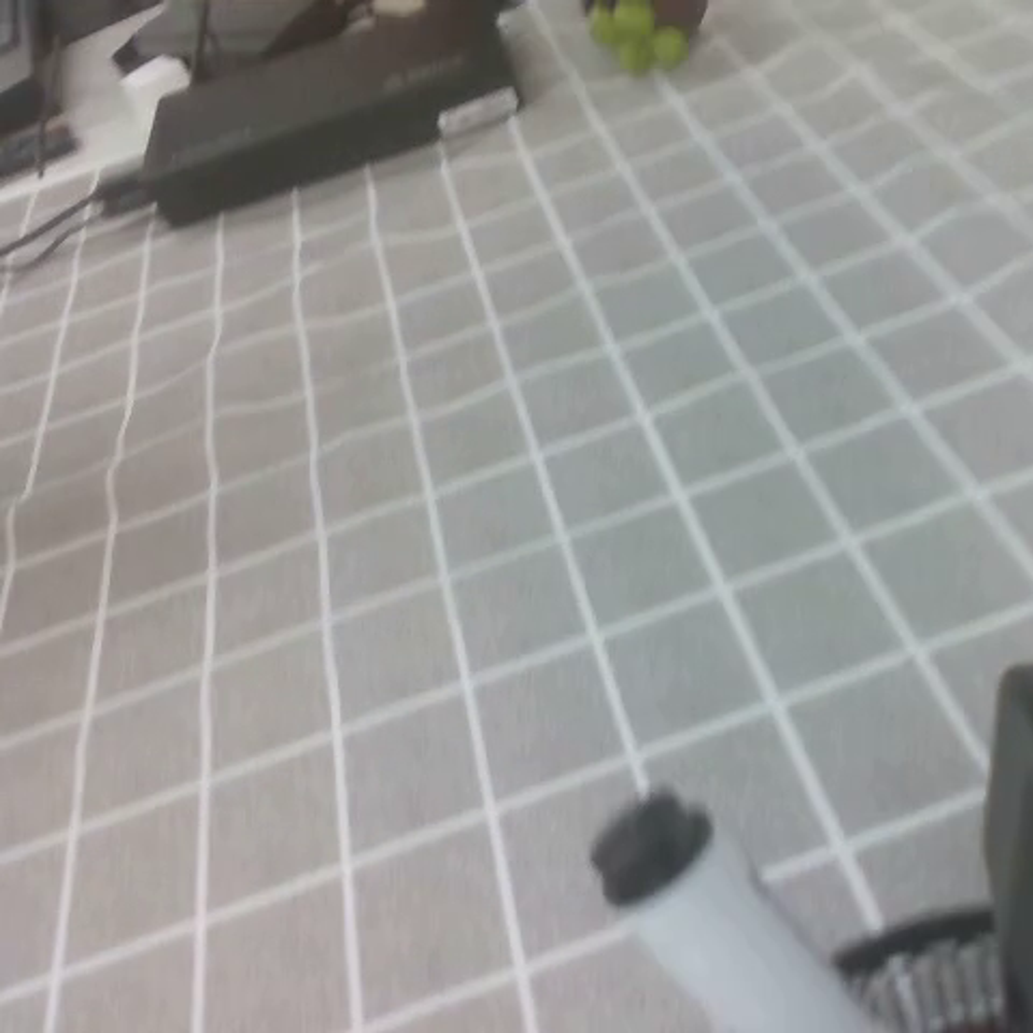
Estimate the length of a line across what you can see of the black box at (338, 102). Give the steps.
Actual size ~ 19.5 cm
Opposite edges: (147, 169), (507, 44)
Apparent size = sqrt((507 - 147)**2 + (169 - 44)**2) = 381 px
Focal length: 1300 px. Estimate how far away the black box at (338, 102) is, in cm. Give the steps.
Distance from the camera = focal length * actual size / apparent size = 1300 * 19.5 / 381 = 66.5 cm
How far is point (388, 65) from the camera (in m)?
0.690
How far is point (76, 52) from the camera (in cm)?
97.4
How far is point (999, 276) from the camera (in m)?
0.467
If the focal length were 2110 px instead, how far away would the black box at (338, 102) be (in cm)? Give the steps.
Distance from the camera = focal length * actual size / apparent size = 2110 * 19.5 / 381 = 108.0 cm
